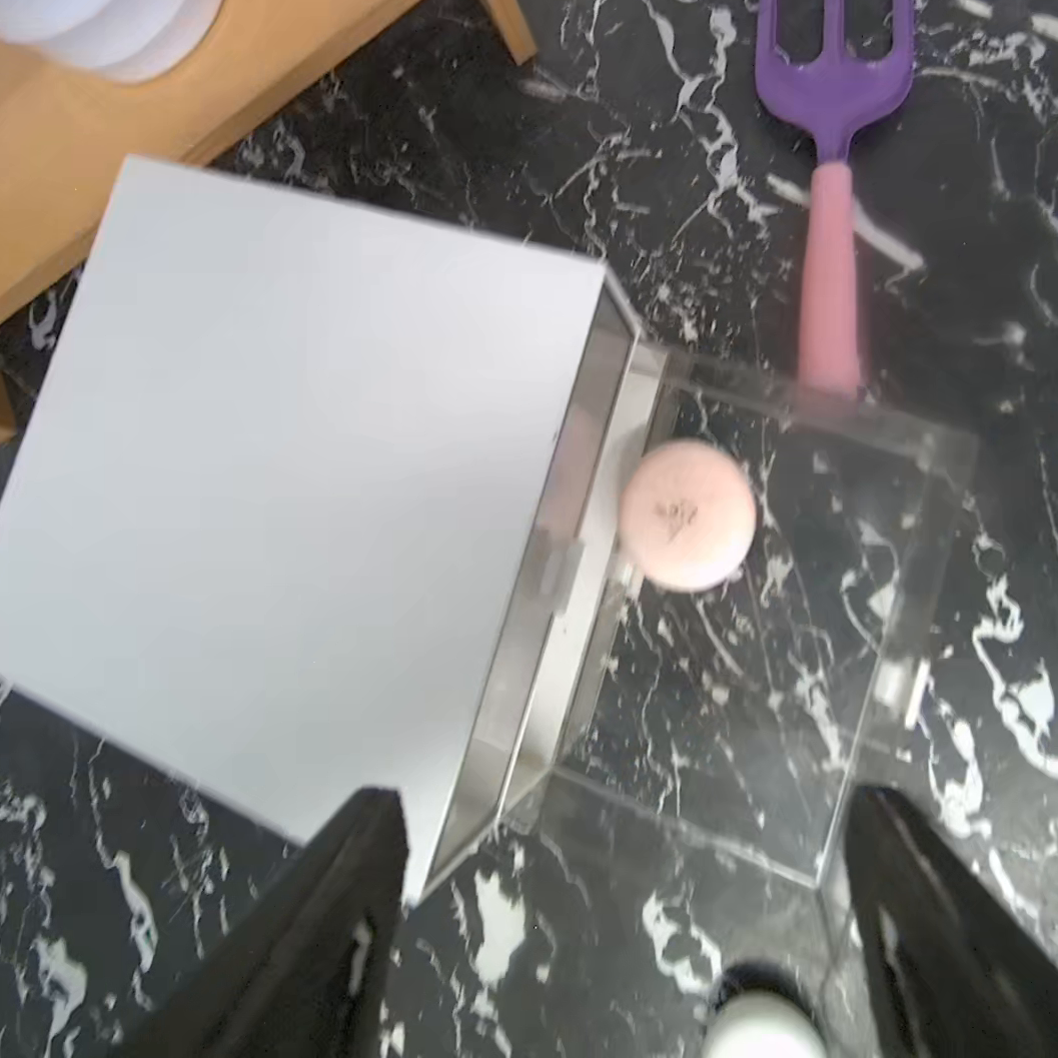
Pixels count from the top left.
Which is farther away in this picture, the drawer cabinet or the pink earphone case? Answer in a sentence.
My answer is the pink earphone case.

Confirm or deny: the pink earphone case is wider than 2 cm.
Yes

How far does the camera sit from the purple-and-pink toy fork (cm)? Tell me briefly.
Around 30.7 cm.

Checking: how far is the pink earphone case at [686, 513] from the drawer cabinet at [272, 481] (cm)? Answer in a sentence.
It comes to 12.9 cm.

